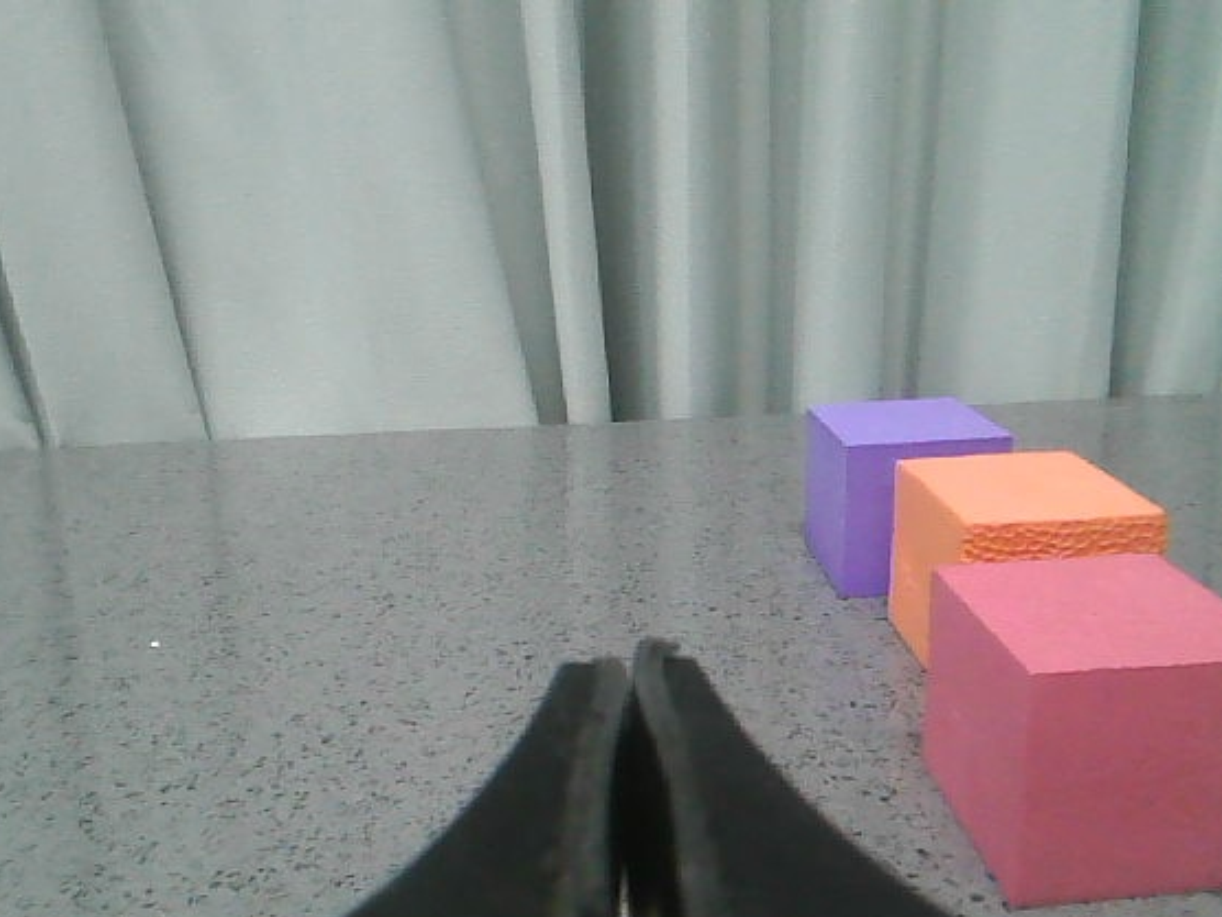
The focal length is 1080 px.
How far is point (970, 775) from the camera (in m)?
0.26
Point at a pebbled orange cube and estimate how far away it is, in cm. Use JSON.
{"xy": [1018, 542], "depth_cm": 30.6}
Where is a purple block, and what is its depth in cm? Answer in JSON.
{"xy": [858, 502], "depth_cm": 39.0}
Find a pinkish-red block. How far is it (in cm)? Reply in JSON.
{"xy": [1106, 728], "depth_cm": 23.0}
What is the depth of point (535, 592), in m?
0.42
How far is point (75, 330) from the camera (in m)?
0.62
